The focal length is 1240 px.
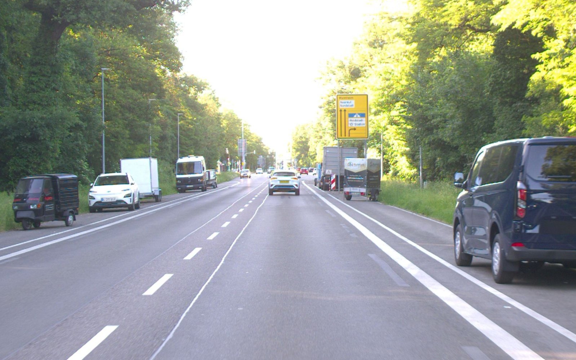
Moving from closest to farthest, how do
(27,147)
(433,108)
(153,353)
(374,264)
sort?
(153,353)
(374,264)
(27,147)
(433,108)

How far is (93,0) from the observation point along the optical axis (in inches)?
2279

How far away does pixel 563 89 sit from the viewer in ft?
150

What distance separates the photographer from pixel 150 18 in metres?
63.3

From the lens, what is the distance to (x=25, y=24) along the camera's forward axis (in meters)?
72.6

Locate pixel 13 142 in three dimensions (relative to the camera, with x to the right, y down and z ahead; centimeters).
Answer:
(-1441, -194, 6507)

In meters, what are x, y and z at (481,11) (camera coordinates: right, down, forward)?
(7.76, -6.74, 49.60)

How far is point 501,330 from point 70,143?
177ft

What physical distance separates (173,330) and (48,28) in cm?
6230

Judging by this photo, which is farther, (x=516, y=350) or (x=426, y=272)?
(x=426, y=272)

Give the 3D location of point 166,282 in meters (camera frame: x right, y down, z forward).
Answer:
(-1.65, 1.38, 16.83)

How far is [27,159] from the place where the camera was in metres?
63.5

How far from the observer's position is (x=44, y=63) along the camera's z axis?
6381 centimetres

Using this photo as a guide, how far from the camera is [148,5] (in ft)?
207

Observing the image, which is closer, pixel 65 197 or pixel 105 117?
pixel 65 197

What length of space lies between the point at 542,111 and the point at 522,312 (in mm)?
38606

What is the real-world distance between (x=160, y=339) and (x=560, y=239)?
6646 mm

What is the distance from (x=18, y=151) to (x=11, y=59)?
5.55 m

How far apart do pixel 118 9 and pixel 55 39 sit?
23.3 ft

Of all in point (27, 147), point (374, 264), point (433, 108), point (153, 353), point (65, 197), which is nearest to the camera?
point (153, 353)

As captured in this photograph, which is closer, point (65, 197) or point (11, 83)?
point (65, 197)

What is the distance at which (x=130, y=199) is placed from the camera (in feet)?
162

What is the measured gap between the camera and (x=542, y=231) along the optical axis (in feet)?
52.5
